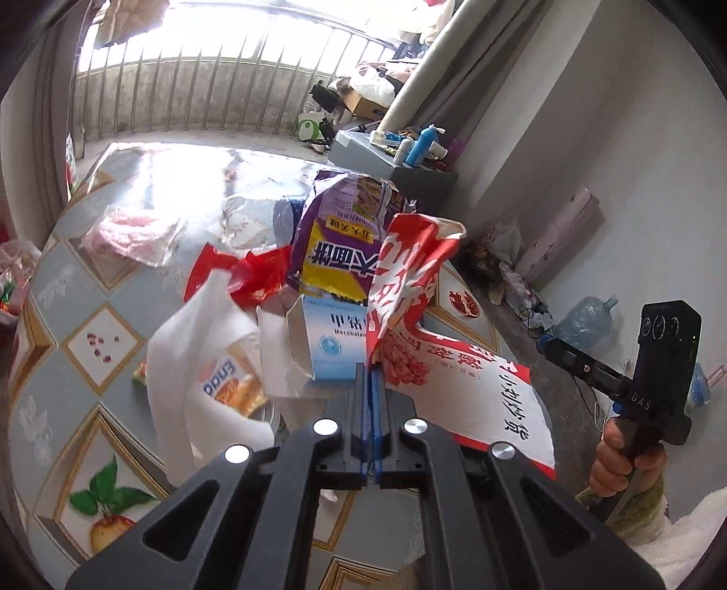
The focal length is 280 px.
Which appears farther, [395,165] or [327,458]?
[395,165]

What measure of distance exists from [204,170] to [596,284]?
190.9 cm

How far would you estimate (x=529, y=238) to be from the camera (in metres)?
1.53

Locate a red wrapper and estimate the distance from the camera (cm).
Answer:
(248,272), 24.6 cm

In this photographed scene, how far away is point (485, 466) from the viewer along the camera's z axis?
0.06 meters

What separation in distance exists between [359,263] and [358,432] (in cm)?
20.6

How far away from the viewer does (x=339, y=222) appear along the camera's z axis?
28.4 cm

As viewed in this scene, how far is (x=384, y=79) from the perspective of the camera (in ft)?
3.80

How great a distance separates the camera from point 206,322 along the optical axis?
11.4 cm

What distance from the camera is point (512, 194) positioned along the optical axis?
134.7 cm

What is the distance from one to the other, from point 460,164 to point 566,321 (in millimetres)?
1083

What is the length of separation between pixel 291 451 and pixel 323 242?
0.22 meters

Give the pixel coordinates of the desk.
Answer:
[82, 318]

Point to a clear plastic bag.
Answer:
(132, 232)

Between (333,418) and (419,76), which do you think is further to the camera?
(419,76)

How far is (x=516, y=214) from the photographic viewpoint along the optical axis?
59.35 inches

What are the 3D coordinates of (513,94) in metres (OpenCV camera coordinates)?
(0.764, -1.083, 0.963)

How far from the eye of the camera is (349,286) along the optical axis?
0.25m

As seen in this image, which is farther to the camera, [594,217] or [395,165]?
[594,217]

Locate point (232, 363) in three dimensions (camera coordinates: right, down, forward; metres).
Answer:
(-0.108, 0.047, 0.210)

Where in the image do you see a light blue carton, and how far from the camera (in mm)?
(330,345), 197 mm
